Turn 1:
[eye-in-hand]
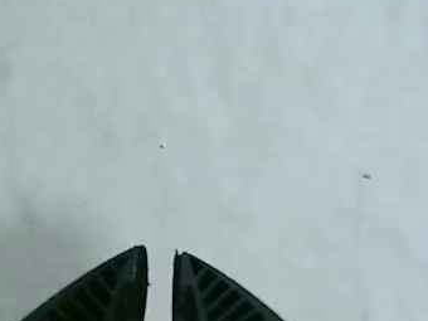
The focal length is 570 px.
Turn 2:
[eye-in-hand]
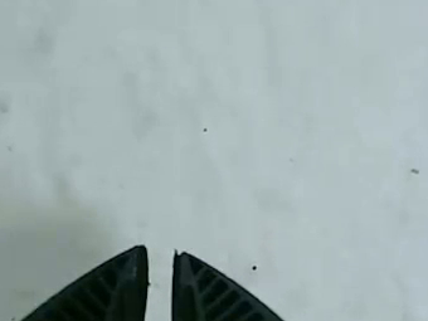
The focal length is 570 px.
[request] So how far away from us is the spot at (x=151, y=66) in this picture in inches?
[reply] Approx. 6.3 inches.
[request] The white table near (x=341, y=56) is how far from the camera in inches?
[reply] Approx. 6.7 inches.
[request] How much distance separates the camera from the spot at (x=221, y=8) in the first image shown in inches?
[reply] Approx. 6.9 inches.
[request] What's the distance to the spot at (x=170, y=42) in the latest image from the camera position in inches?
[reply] Approx. 6.4 inches.
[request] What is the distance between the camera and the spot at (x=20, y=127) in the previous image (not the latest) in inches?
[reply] Approx. 6.3 inches.
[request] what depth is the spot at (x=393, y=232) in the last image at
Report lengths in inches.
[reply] Approx. 6.5 inches.
